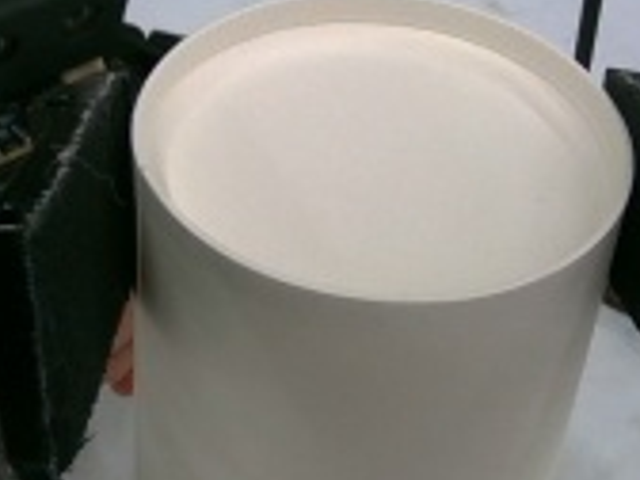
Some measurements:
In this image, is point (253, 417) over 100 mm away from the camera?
No

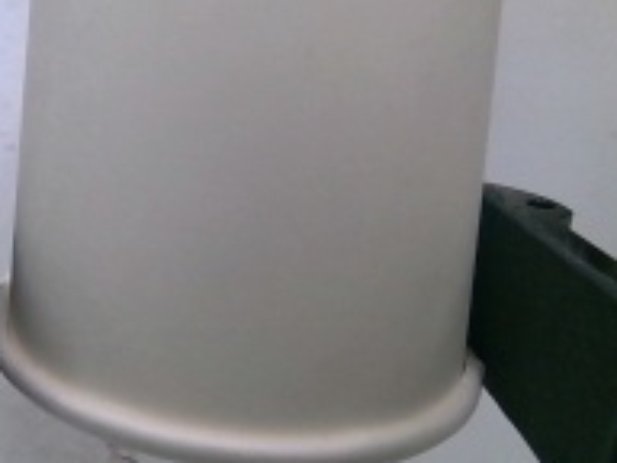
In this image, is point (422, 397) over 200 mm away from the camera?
No

